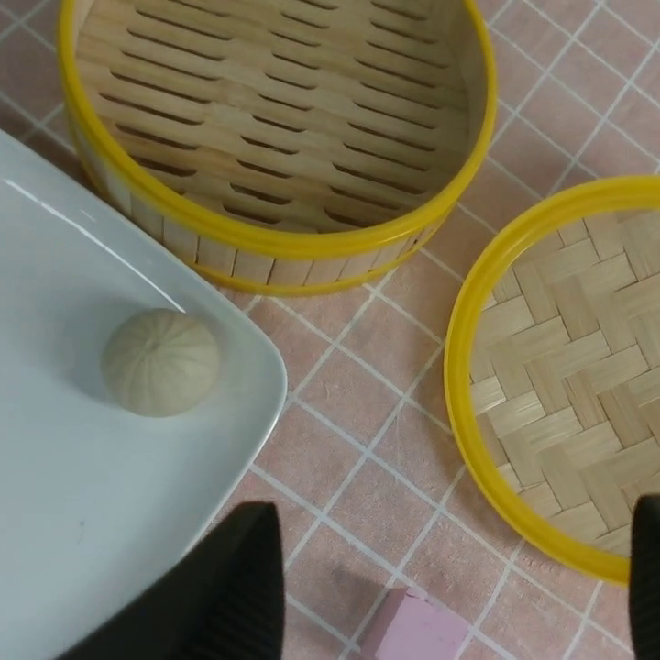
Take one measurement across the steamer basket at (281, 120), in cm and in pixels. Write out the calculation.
Real size ≈ 20.5 cm
Opposite edges: (77, 147), (486, 147)
Size in pixels = 486 - 77 = 409 px
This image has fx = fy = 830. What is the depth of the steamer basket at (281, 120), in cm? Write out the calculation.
Depth = focal length * real size / size in pixels = 830 * 20.5 / 409 = 41.6 cm
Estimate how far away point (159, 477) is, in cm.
40.4
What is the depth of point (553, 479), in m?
0.45
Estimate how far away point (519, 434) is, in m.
0.46
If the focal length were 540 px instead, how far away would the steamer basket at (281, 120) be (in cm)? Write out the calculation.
Depth = focal length * real size / size in pixels = 540 * 20.5 / 409 = 27.1 cm
